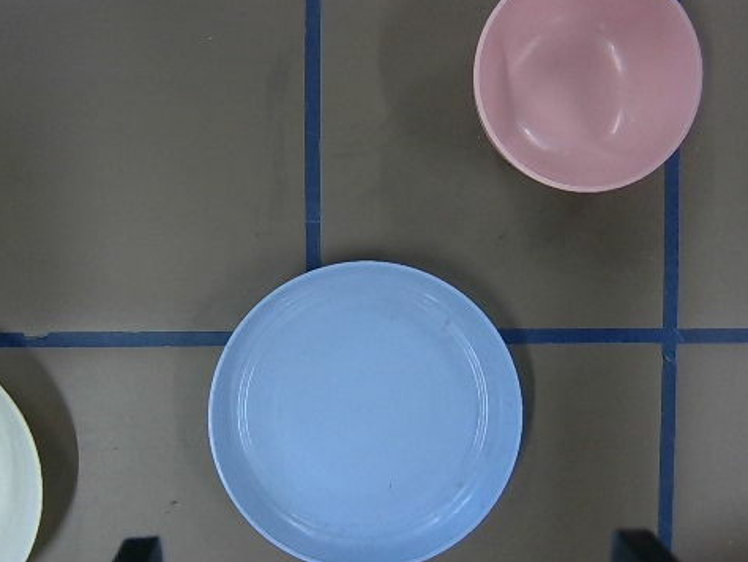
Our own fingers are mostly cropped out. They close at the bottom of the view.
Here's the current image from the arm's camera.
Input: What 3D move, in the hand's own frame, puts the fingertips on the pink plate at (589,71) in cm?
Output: 15.7 cm to the right, then 16.1 cm up, then 33.8 cm forward.
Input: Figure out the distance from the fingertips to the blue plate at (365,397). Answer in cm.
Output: 33.1 cm.
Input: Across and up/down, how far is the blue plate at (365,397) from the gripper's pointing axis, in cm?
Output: 1.2 cm to the right, then 5.3 cm down.
